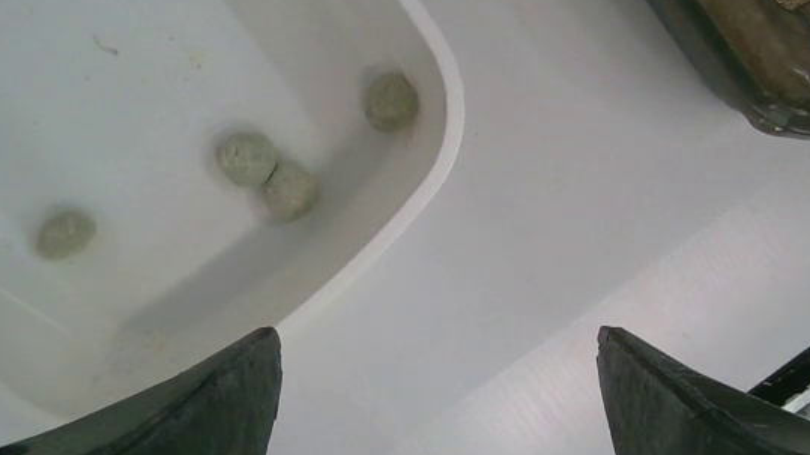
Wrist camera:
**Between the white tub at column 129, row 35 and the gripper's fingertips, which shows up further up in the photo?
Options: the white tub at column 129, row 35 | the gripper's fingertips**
the white tub at column 129, row 35

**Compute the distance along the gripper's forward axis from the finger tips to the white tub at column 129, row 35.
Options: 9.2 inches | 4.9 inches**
9.2 inches

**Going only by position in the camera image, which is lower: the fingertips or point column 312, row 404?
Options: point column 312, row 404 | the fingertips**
point column 312, row 404

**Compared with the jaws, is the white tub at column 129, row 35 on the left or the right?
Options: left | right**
left

